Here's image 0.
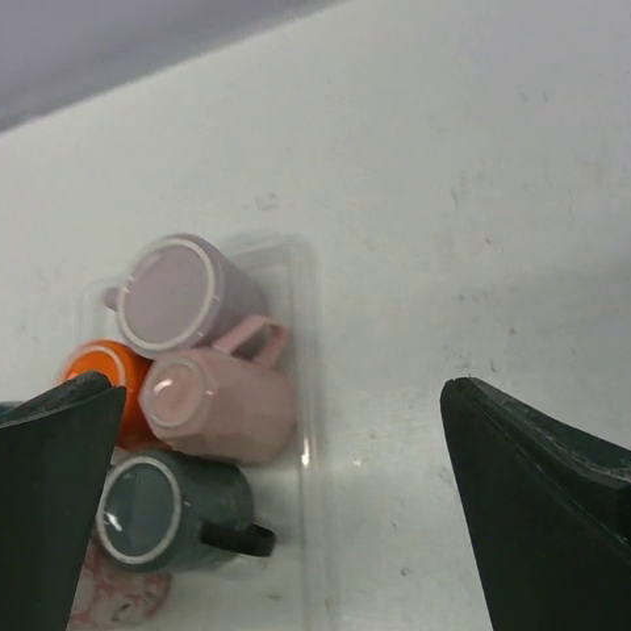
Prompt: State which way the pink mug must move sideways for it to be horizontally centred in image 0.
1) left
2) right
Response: 2

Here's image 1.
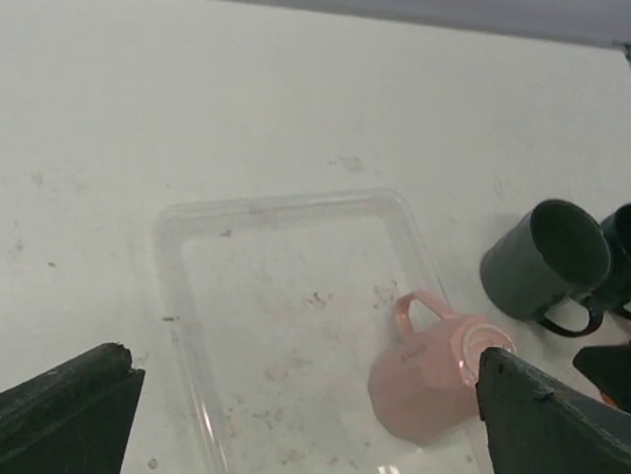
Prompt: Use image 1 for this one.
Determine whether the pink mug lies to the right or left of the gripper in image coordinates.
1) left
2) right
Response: 2

